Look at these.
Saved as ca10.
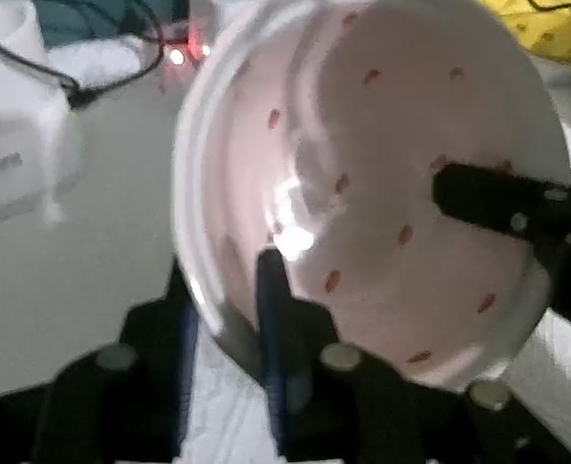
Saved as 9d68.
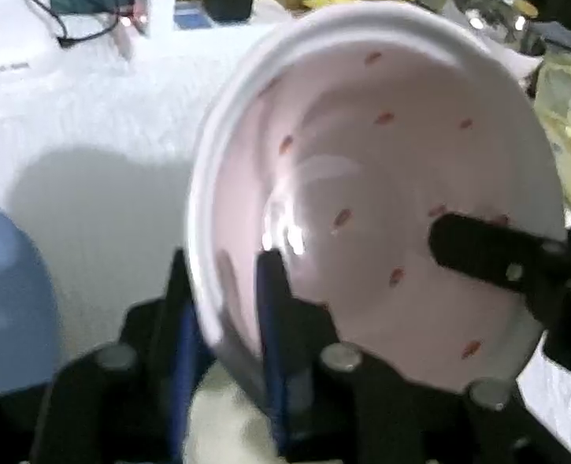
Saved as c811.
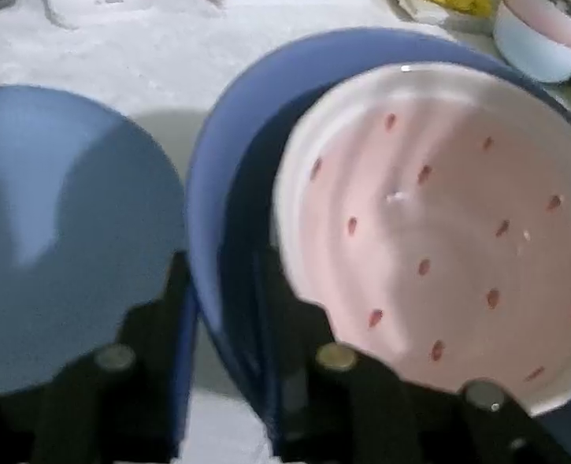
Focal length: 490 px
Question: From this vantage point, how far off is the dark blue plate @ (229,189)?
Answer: 13.2 cm.

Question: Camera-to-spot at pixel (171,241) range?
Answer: 21.8 cm.

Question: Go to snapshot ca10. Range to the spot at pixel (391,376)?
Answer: 7.9 cm.

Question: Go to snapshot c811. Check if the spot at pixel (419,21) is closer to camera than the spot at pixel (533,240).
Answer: No.

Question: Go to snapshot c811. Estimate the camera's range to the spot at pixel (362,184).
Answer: 17.2 cm.

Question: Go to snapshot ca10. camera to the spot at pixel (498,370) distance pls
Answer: 14.0 cm.

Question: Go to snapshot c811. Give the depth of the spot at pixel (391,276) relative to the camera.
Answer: 17.5 cm.

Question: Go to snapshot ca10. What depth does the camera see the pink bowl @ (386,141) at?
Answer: 16.3 cm.

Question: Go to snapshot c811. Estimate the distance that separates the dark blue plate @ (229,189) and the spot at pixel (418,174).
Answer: 8.3 cm.

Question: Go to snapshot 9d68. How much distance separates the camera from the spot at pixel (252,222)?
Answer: 15.1 cm.

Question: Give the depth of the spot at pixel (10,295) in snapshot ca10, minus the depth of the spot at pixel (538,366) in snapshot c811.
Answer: 5.7 cm.

